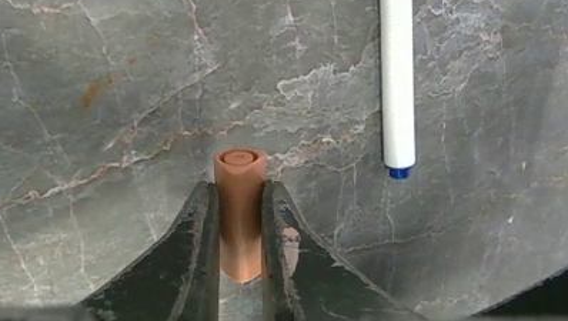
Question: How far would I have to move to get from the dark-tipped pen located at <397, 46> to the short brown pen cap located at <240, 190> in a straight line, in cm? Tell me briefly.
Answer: ~7.4cm

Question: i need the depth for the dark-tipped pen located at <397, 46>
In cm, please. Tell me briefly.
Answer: The dark-tipped pen located at <397, 46> sits about 18.4cm away.

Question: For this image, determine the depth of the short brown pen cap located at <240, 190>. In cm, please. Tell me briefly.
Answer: 13.9cm.

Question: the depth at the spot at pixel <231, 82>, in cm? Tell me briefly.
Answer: 16.3cm or so.

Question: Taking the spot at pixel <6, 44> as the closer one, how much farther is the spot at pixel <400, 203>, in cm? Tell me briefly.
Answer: That's about 9.3cm.

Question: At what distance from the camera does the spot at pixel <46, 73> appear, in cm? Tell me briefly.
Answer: Roughly 13.4cm from the viewpoint.

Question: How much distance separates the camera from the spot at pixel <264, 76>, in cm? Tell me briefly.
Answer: Maybe 16.9cm.

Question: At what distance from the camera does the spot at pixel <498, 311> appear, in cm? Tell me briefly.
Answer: The camera is 18.1cm from the spot at pixel <498, 311>.

